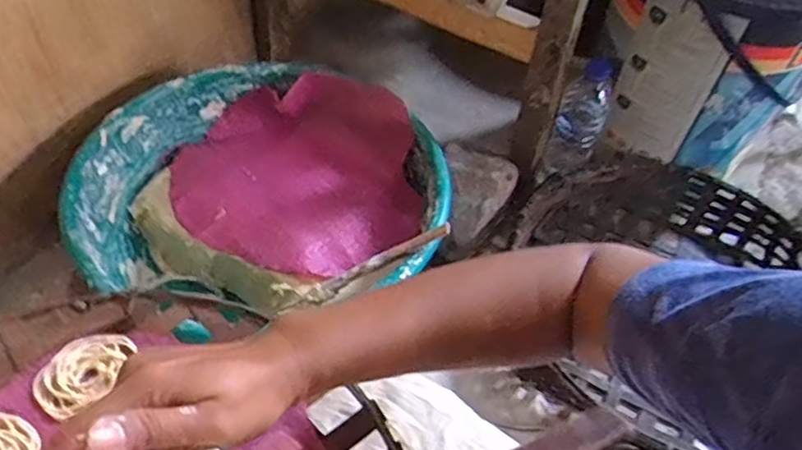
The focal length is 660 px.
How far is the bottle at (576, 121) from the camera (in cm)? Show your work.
Edges: (602, 56), (563, 171)
Physical size ≈ 17.2 cm
Size in the image = √((602 − 563)² + (171 − 56)²) = 121 px
Distance from the camera = focal length × physical size / size in the image = 660 × 17.2 / 121 = 93.8 cm
